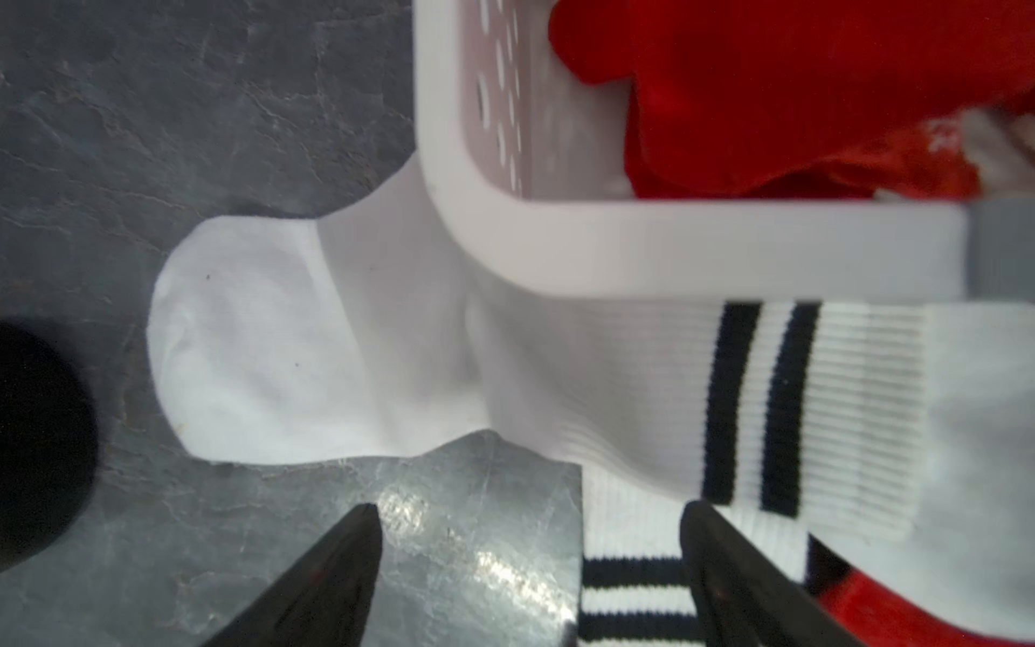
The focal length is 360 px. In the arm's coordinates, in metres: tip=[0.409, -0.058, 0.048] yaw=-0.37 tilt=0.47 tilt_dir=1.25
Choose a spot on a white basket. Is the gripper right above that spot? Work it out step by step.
White basket: at (889, 259)
Spot straight below the gripper: (524, 470)
Offset right in the picture ≈ 0.044 m
Offset up in the picture ≈ 0.057 m
Picture right, in the arm's axes = (cos(yaw), sin(yaw)) = (cos(-0.37), sin(-0.37)) = (0.932, -0.362)
Picture up, in the arm's axes = (-sin(yaw), cos(yaw)) = (0.362, 0.932)
Move = offset right · picture right + offset up · picture up = 0.044 · (0.932, -0.362) + 0.057 · (0.362, 0.932) = (0.062, 0.037) m
Target = tip + move = (0.409, -0.058) + (0.062, 0.037) = (0.471, -0.021) m
Distance to move = √(0.062² + 0.037²) = 0.072 m
Lined up (within 0.02 m)? 0.072 ≥ 0.02, so no
